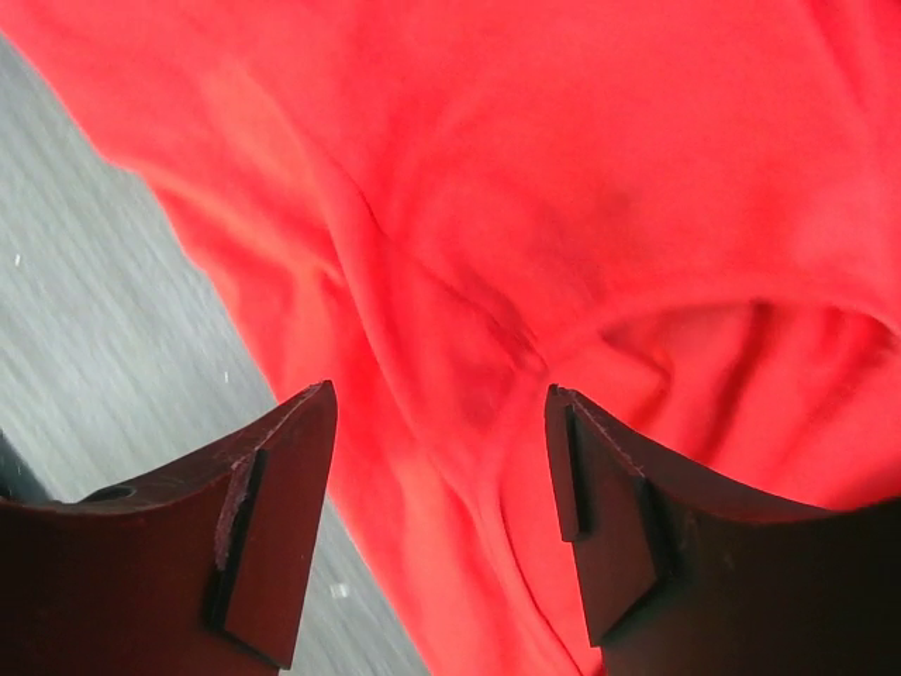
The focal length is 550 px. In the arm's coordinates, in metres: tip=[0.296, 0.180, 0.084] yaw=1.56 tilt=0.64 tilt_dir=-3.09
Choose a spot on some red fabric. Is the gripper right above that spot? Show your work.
Red fabric: pixel (448, 207)
Going straight down, the gripper lands at: (451, 352)
Gap right in the picture ≈ -0.002 m
Gap up in the picture ≈ 0.052 m
Picture right, in the arm's axes = (cos(yaw), sin(yaw)) = (cos(1.56), sin(1.56)) = (0.011, 1.000)
Picture up, in the arm's axes = (-sin(yaw), cos(yaw)) = (-1.000, 0.011)
Move = gap right · picture right + gap up · picture up = -0.002 · (0.011, 1.000) + 0.052 · (-1.000, 0.011) = (-0.052, -0.001) m
New position = tip + move = (0.296, 0.180) + (-0.052, -0.001) = (0.244, 0.179) m
Distance to move = √((-0.052)² + (-0.001)²) = 0.052 m
Lined up (within 0.02 m)? 0.052 ≥ 0.02, so no
